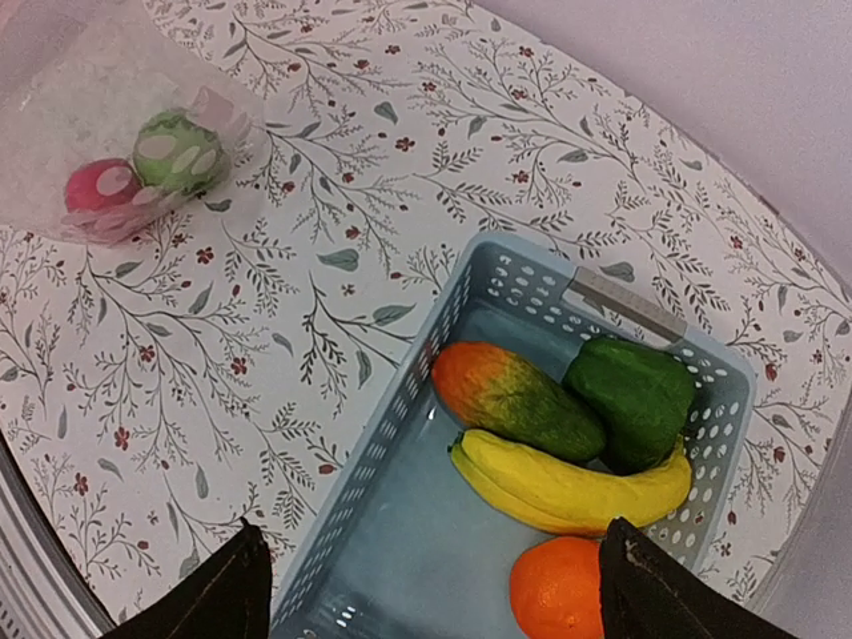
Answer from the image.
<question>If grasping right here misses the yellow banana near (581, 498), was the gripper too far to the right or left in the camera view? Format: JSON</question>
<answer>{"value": "left"}</answer>
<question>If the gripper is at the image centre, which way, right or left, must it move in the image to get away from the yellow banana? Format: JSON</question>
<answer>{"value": "left"}</answer>
